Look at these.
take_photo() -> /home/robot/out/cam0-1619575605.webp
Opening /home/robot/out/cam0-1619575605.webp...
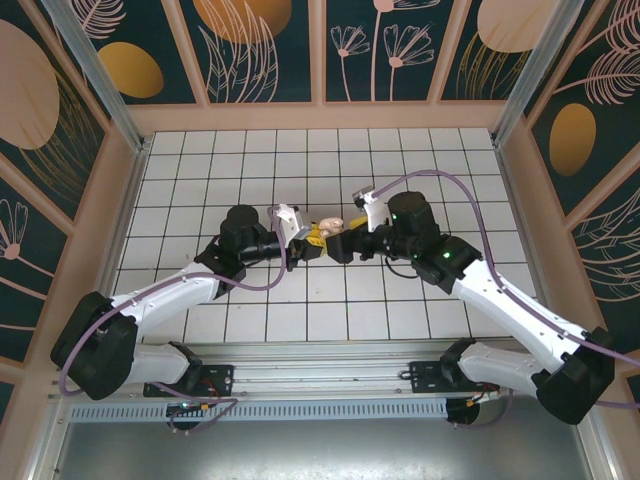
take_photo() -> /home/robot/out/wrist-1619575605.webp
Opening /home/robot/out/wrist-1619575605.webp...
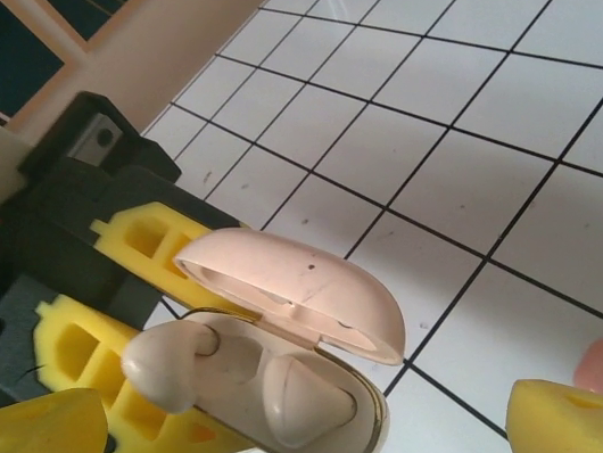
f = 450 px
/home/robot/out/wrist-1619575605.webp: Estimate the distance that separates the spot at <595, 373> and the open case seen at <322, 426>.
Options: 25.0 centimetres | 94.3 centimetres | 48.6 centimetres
25.0 centimetres
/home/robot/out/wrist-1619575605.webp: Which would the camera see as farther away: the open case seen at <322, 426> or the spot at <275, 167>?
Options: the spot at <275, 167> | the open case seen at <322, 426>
the spot at <275, 167>
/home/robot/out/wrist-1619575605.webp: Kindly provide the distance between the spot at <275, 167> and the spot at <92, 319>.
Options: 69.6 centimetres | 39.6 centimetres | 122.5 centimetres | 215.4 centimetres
39.6 centimetres
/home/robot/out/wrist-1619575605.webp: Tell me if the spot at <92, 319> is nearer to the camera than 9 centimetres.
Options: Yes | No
No
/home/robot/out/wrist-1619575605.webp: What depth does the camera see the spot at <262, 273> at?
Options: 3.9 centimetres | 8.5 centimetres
8.5 centimetres
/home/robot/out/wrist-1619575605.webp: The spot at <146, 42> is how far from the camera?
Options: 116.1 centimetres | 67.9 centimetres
67.9 centimetres
